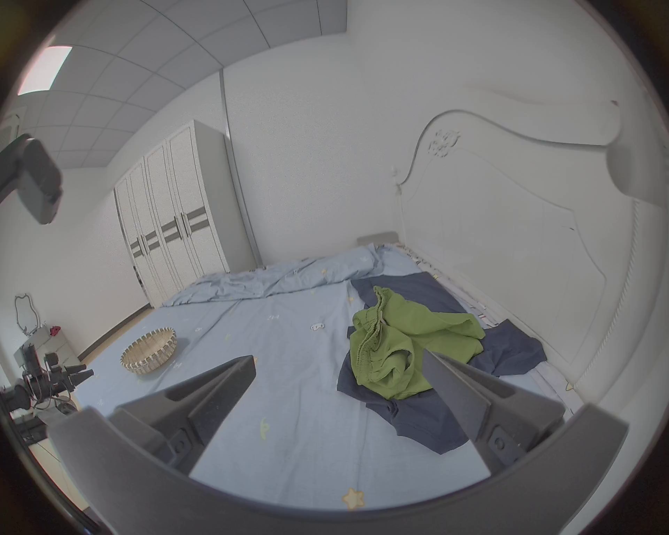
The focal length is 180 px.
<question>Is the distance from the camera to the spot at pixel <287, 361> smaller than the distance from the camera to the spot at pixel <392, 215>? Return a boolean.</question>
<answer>true</answer>
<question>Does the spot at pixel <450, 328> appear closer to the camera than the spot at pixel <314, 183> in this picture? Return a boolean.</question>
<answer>true</answer>
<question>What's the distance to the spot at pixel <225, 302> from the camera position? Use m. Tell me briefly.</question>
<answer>Roughly 0.95 m from the viewpoint.</answer>
